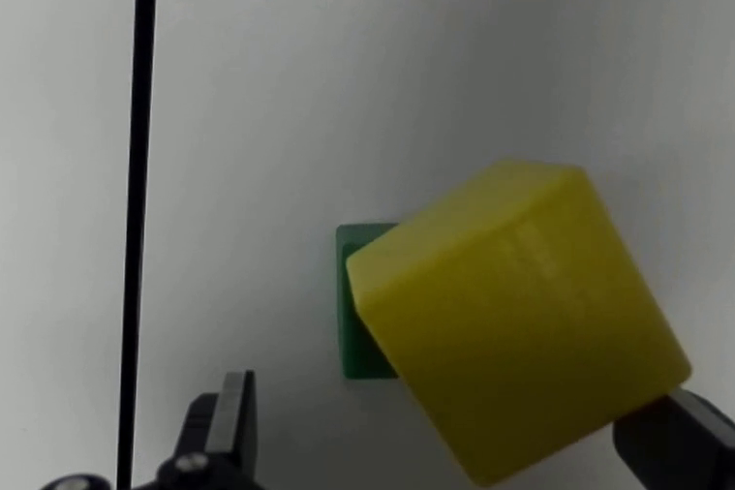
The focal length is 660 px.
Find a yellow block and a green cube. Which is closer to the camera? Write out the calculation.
Yellow block: pixel (507, 308), depth ≈ 13.6 cm
Green cube: pixel (365, 366), depth ≈ 23.8 cm
Depths: 13.6 < 23.8
Closer to the camera: yellow block
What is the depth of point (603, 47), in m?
0.253
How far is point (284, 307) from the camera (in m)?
0.284
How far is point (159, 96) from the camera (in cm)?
26.3
